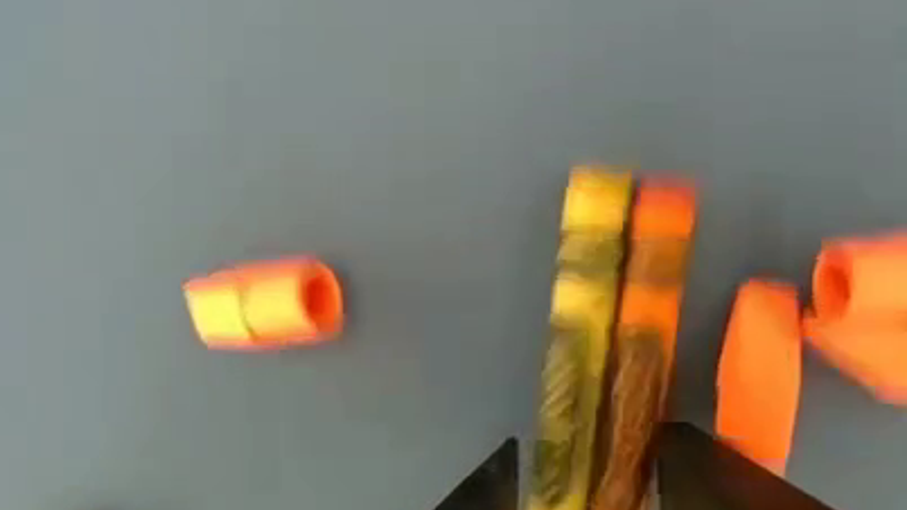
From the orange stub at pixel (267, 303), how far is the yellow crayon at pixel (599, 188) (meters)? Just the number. 0.048
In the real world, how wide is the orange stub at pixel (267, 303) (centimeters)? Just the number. 1.2
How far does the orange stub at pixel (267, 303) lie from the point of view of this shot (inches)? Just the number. 4.0
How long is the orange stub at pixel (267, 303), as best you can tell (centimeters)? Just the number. 2.2
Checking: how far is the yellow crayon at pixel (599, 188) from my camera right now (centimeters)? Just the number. 9.7
